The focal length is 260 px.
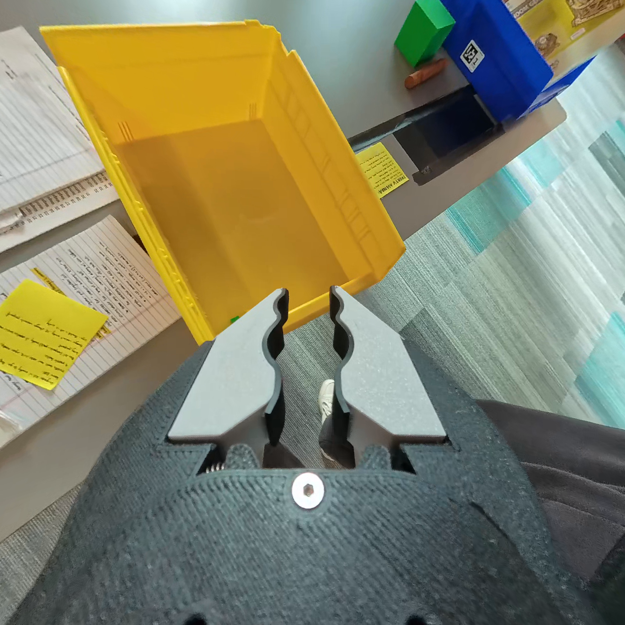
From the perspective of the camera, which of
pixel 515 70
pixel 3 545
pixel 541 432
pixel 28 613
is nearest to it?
pixel 28 613

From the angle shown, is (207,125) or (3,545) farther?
(3,545)

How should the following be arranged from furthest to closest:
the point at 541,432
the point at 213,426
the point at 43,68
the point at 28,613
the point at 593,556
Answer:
the point at 43,68
the point at 541,432
the point at 593,556
the point at 213,426
the point at 28,613

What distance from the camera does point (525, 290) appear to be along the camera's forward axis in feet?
5.093

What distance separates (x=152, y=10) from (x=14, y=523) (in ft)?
1.947

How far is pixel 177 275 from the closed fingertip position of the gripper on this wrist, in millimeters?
141

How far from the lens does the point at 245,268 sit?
12.39 inches

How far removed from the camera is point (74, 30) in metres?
0.210

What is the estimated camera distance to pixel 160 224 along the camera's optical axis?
29.6 cm

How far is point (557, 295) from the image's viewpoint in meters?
1.631

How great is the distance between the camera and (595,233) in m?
1.905

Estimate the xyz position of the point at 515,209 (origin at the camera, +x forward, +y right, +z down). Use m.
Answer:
(1.687, 1.303, -0.663)

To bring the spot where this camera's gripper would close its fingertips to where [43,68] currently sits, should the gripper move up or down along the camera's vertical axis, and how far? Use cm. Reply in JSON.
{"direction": "up", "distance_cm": 26.0}

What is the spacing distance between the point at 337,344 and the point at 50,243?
323mm

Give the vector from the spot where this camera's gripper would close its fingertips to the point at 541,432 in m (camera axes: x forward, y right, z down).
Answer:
(0.093, 0.214, 0.127)

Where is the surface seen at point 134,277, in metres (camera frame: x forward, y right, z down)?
(0.276, -0.187, -0.036)

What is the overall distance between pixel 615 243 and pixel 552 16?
237.5cm

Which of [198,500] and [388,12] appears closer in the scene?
[198,500]

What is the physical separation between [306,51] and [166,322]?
1.560 feet

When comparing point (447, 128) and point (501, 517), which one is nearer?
point (501, 517)

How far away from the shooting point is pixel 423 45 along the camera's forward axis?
46.4cm

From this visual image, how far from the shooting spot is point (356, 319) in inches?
4.15

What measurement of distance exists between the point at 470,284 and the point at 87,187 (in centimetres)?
159.5

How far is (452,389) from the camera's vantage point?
7.5 cm

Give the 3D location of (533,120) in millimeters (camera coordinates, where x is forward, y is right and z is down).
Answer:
(582, 491, -425)

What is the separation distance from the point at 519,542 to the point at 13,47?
1.811 ft

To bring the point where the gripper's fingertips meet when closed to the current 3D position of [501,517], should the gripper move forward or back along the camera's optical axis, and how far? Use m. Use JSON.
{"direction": "back", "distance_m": 0.103}
